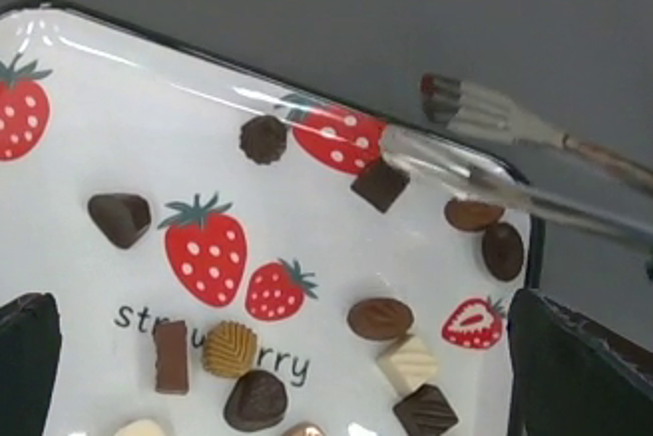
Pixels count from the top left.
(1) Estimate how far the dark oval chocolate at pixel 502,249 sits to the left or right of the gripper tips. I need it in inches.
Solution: Roughly 5.2 in to the right for the dark oval chocolate at pixel 502,249.
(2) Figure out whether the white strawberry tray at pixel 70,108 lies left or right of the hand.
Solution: Should be left.
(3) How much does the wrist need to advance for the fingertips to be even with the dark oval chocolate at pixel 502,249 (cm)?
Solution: Still 20.0 cm.
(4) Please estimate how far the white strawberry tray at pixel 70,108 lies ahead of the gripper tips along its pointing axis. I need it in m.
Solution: I'd say 0.243 m.
